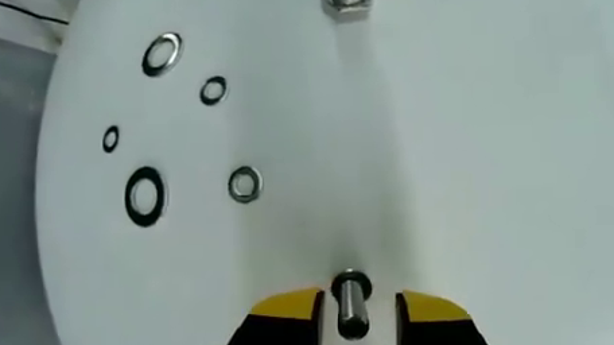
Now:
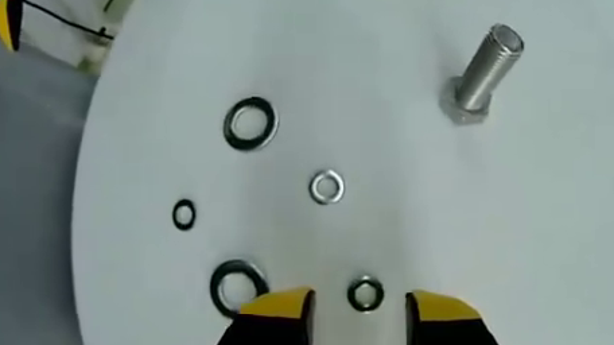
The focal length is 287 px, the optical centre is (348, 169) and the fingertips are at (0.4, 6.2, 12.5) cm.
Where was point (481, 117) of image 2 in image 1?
[363, 11]
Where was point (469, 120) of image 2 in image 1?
[349, 16]
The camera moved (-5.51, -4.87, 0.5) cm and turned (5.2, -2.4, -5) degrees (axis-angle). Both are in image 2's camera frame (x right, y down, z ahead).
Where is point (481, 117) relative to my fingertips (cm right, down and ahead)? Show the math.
In image 1: (363, 11)
Lens distortion: too large to triangulate
Depth by eye ≈ 15.4 cm
Right of the camera ≈ 7.8 cm
Down from the camera ≈ -3.0 cm
Offset = (right, down, depth) − fingertips = (7.8, -3.0, 15.4) − (0.4, 6.2, 12.5) = (7.4, -9.2, 2.9) cm
If I closed now, would that point be between the fingertips? no
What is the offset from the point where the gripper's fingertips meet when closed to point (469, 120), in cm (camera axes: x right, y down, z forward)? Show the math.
In image 1: (349, 16)
Lens distortion: large, but it mostly cancels out here
Corrected for the turn = (349, 16) rotated by (-5.2, 2.4, 5) degrees = (372, 49)
Disparity in x = 372 − 469 = -97 px
Pixels from centre = 372 − 348 = 24 px
Depth = (focal length × move right − pixels from centre × move ahead) / disparity = (287 × (-5.51) − 24 × 0.5) / (-97) = (-1581.37 − 12) / (-97) = -1593.37 / (-97) = 16.4 cm
Right of the camera ≈ 7.4 cm
Down from the camera ≈ -3.0 cm
Offset = (right, down, depth) − fingertips = (7.4, -3.0, 16.4) − (0.4, 6.2, 12.5) = (7.0, -9.2, 3.9) cm
If I closed now, would that point be between the fingertips? no
